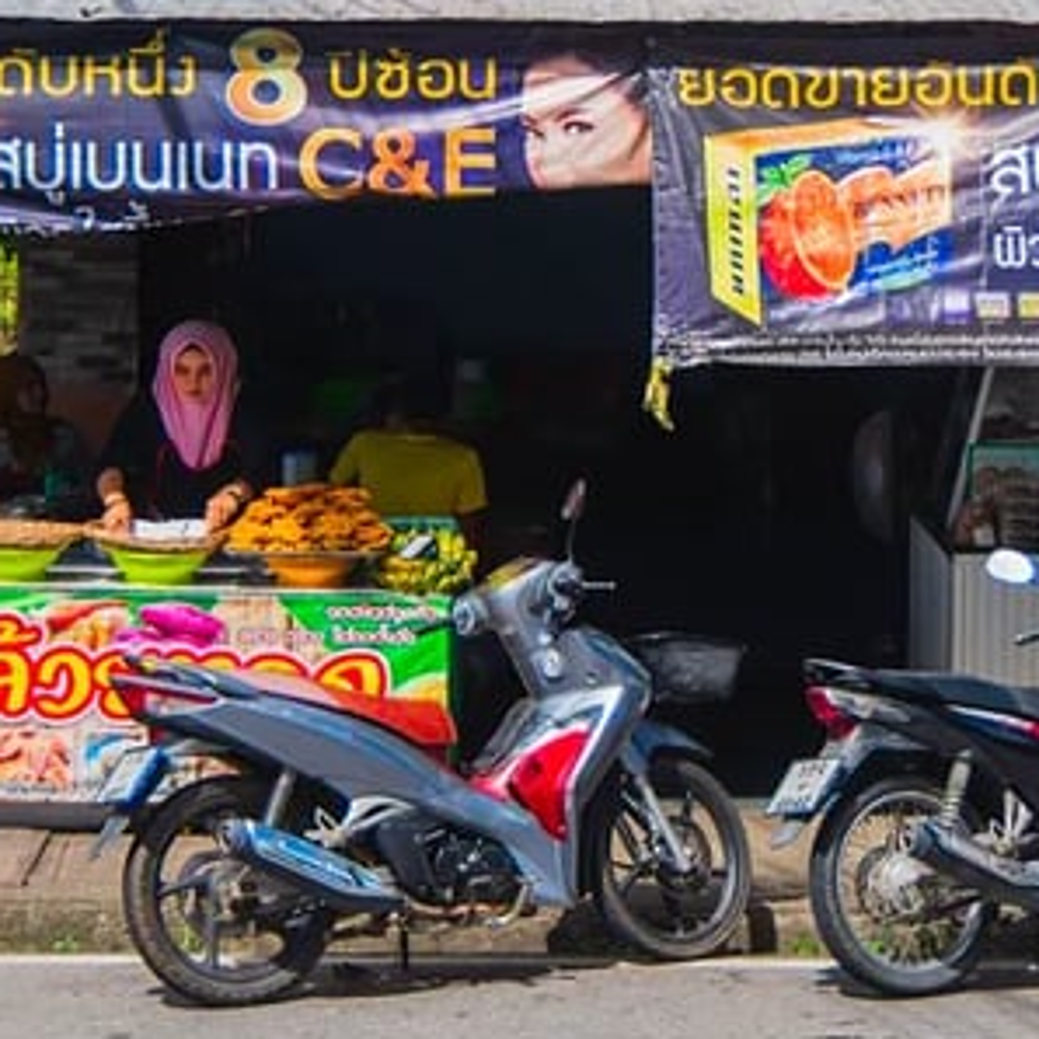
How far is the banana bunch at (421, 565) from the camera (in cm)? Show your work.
Edges: (380, 564), (476, 564)
Actual size ≈ 32.6 cm
Apparent size = 476 - 380 = 96 px
Focal length ≈ 2870 px
Distance = focal length × actual size / apparent size = 2870 × 32.6 / 96 = 974.6 cm
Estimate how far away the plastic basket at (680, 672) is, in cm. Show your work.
Edges: (631, 649), (746, 649)
Actual size ≈ 33.0 cm
Apparent size = 746 - 631 = 115 px
Distance = focal length × actual size / apparent size = 2870 × 33.0 / 115 = 823.6 cm
